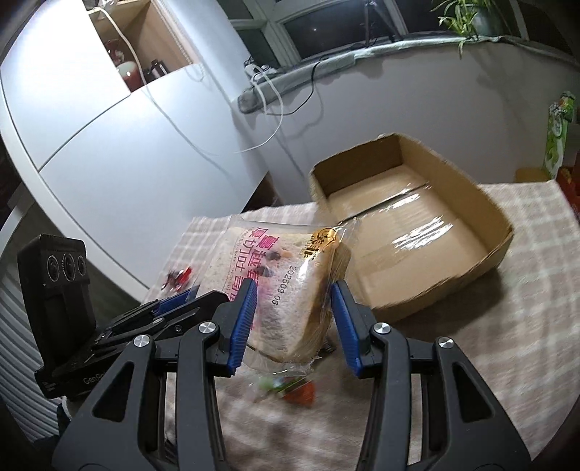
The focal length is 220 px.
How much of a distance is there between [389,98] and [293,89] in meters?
0.287

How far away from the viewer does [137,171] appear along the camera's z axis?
0.426 metres

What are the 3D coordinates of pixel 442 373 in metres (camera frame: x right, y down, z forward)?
(0.049, 0.047, 0.049)

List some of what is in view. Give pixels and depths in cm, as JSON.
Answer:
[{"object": "cardboard box", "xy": [417, 217], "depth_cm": 25.6}, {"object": "blurred jelly cup", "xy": [290, 390], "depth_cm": 16.9}]

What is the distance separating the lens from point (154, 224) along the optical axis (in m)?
0.470

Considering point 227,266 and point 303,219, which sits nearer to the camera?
point 227,266

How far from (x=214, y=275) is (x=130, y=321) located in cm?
9.3

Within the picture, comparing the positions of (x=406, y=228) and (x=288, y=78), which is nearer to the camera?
(x=406, y=228)

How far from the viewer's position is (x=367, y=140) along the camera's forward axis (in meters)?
0.632

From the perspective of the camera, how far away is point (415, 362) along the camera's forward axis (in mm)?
61

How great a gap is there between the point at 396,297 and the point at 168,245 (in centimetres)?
51.1

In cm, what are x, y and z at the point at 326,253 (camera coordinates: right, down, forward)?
(1.9, 1.3, 12.0)

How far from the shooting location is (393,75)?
0.449 m

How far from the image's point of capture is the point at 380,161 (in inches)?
13.38

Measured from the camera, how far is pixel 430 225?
0.785ft

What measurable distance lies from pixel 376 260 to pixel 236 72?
84.4 centimetres

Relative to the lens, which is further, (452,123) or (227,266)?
(452,123)

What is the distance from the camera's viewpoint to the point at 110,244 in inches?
14.41
